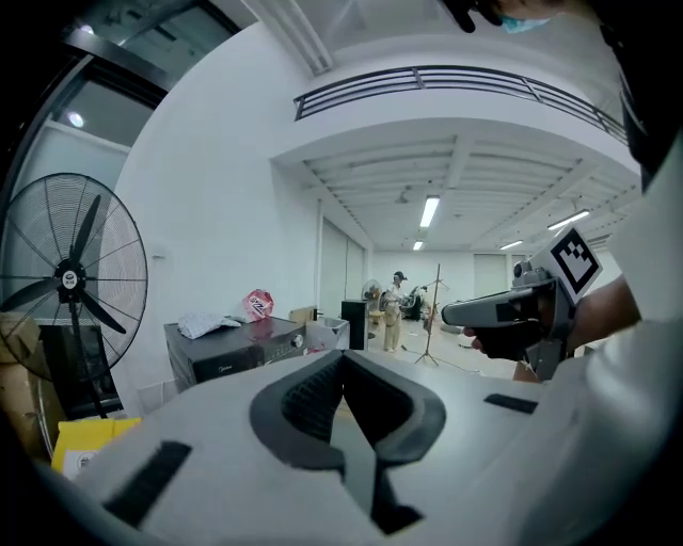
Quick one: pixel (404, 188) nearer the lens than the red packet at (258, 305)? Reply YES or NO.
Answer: NO
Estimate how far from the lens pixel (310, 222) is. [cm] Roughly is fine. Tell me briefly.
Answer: From where the picture was taken, pixel (310, 222) is about 236 centimeters away.
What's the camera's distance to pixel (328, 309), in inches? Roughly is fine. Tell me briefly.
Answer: The estimated depth of pixel (328, 309) from the camera is 125 inches.
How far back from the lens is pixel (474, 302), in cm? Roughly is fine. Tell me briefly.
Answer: The camera sees pixel (474, 302) at a depth of 15 centimeters.
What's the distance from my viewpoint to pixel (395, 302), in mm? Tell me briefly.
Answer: In camera coordinates, pixel (395, 302) has a depth of 2964 millimeters.
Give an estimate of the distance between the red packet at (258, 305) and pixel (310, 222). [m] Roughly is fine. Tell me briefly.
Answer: Between the red packet at (258, 305) and pixel (310, 222), the distance is 1.75 meters.
